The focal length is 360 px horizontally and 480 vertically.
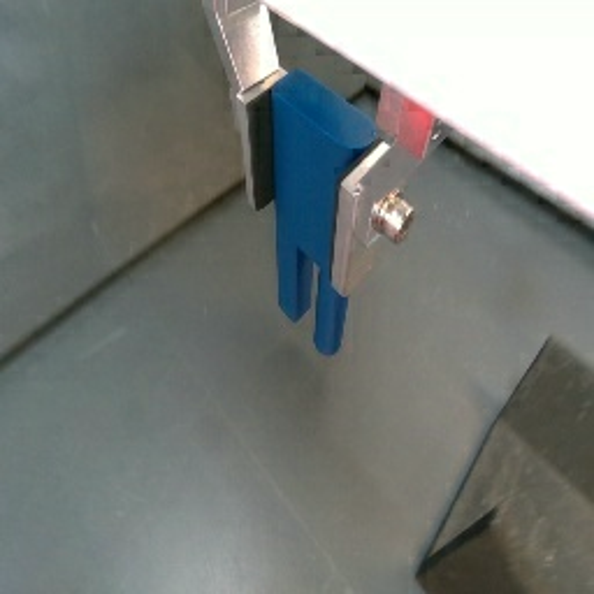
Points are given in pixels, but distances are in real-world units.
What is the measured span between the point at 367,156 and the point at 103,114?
19.1 cm

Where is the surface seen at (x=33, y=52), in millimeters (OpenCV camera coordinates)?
(-146, -104, 204)

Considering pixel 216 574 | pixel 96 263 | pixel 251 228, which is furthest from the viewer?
pixel 251 228

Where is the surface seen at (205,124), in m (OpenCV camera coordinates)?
(-0.061, -0.093, 0.258)

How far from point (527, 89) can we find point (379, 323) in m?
0.168

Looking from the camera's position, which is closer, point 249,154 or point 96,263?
point 249,154

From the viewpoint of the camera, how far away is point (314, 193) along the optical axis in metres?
0.127

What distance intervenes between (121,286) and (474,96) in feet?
0.729

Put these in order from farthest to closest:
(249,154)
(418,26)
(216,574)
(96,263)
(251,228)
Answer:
(251,228)
(96,263)
(216,574)
(249,154)
(418,26)

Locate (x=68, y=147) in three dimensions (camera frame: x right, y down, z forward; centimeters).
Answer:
(-13.2, -6.7, 21.4)

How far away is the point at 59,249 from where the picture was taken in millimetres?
213

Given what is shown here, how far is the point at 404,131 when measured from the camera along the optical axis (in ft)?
0.326

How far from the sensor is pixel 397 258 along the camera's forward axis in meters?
0.250

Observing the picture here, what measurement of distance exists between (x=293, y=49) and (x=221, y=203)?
114 millimetres

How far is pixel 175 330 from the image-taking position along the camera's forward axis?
22.0 cm

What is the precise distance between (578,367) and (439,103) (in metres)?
0.154

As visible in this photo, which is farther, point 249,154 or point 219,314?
point 219,314

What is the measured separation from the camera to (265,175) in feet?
0.457

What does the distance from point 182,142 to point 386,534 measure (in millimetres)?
219

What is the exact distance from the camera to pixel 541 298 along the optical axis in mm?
236

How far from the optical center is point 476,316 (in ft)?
0.749

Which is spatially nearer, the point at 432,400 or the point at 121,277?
the point at 432,400

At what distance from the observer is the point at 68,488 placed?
0.176 m
